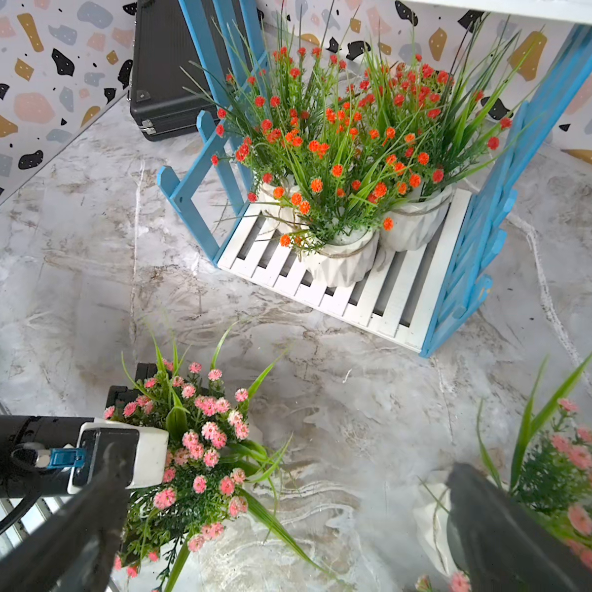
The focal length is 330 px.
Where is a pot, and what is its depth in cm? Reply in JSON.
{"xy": [343, 260], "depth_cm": 35.1}
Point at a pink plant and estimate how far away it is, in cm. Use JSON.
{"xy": [583, 525], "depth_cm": 16.9}
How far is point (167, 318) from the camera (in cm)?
44.6
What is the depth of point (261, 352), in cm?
41.0
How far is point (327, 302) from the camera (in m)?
0.406
